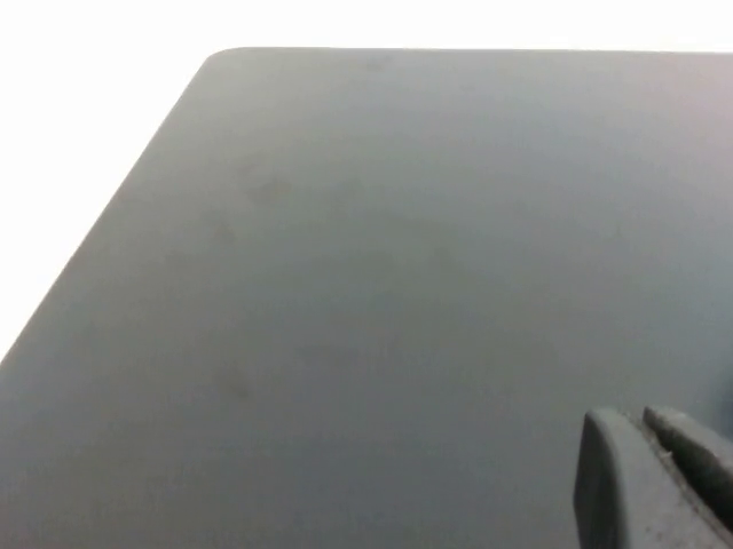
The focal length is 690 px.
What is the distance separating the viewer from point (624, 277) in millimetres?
307

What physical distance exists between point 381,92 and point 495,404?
30.6 cm

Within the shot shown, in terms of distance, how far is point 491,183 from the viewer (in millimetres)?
381

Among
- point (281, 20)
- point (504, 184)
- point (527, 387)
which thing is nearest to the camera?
point (527, 387)

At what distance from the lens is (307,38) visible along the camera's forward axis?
57.3 centimetres

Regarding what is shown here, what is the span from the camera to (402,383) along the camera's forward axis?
25.4 centimetres

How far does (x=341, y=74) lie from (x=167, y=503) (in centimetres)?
38.3

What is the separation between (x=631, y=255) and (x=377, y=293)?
0.12 m

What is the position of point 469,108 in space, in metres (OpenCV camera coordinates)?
(0.067, -0.117, 0.469)

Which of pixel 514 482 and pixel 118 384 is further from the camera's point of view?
pixel 118 384

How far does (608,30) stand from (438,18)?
5.64 inches

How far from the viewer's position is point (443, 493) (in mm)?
214

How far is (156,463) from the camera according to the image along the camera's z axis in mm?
226

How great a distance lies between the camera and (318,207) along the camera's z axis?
36.1 cm

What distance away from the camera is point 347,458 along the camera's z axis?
226 millimetres

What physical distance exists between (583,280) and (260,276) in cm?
14.2

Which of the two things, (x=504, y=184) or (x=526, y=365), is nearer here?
(x=526, y=365)

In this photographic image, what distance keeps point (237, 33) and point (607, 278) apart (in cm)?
39.0

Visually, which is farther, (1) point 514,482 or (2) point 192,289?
(2) point 192,289

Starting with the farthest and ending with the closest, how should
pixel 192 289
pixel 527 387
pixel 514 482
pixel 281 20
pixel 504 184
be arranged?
pixel 281 20 → pixel 504 184 → pixel 192 289 → pixel 527 387 → pixel 514 482

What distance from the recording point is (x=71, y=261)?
1.063ft

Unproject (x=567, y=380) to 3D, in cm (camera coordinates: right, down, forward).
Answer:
(7.2, 3.6, 25.4)

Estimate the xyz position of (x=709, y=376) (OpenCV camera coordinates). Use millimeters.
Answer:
(123, 34, 254)
